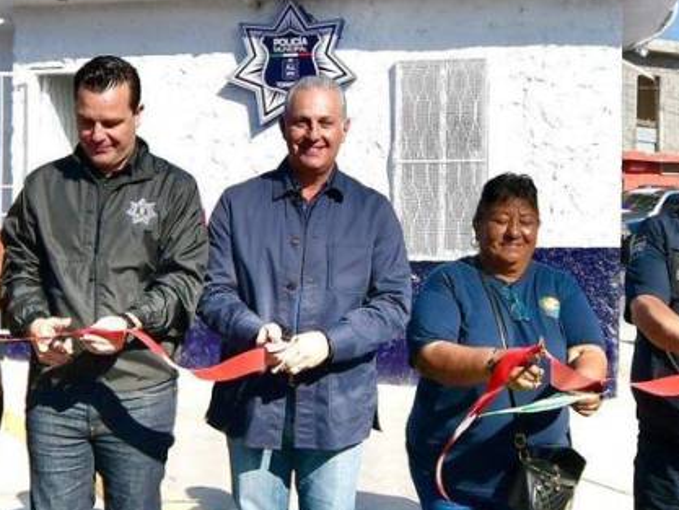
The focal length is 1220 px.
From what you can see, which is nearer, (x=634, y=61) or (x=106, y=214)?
(x=106, y=214)

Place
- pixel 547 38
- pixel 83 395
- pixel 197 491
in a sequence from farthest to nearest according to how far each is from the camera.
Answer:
pixel 547 38 > pixel 197 491 > pixel 83 395

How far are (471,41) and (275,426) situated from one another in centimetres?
618

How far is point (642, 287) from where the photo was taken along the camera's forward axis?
3799mm

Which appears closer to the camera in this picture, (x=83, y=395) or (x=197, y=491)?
(x=83, y=395)

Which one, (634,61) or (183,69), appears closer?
(183,69)

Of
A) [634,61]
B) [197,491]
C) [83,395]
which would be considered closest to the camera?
[83,395]

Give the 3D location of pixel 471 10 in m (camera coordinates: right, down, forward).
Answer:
(0.98, -1.81, 9.31)

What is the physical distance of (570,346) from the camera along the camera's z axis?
3765 mm

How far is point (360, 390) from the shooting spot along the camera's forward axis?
3.66 metres

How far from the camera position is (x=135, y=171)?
147 inches

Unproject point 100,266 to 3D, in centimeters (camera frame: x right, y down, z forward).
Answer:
(-72, 4, 365)

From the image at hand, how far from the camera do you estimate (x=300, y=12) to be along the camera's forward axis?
9470 mm

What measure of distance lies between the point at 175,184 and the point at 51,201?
38 cm

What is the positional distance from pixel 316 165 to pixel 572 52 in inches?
228

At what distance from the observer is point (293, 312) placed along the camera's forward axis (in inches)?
144

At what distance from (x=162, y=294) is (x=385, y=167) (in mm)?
5933

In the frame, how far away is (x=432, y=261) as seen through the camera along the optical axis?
932cm

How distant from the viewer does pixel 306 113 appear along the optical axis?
12.0ft

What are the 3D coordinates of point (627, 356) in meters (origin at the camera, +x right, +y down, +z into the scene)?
(2.59, 0.92, 11.05)

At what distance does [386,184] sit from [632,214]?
687 inches

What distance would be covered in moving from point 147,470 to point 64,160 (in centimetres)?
100

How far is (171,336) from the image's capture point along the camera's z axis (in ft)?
12.2
